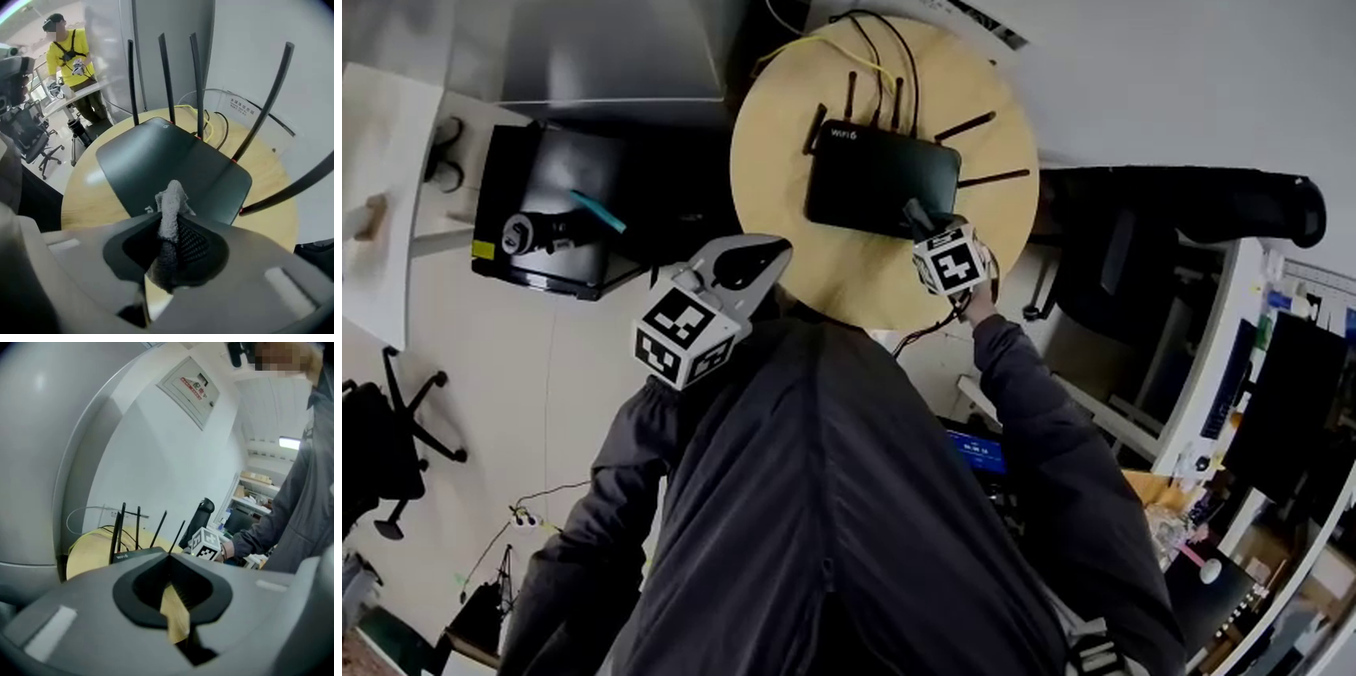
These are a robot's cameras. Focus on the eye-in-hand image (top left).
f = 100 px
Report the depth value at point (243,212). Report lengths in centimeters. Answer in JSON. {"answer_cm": 11.5}
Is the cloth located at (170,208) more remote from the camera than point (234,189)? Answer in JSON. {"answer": false}
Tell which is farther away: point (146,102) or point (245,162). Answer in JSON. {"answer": "point (146,102)"}
